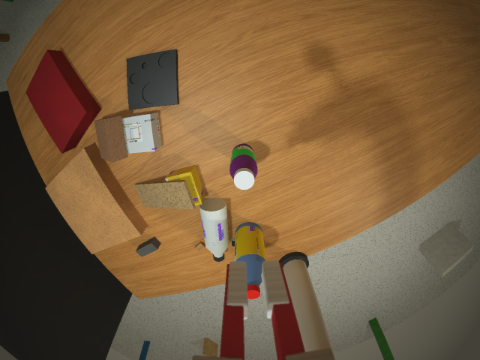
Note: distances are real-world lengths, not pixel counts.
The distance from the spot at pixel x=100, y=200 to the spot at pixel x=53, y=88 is 30 cm.
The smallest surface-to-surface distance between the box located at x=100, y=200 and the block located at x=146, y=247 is 4 cm.
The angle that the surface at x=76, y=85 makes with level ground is 90 degrees.
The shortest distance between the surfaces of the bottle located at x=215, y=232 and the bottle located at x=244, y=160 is 8 cm.
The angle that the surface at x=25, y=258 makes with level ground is 90 degrees.
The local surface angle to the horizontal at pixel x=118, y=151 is 56 degrees.
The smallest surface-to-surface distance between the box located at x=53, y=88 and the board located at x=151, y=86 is 8 cm.
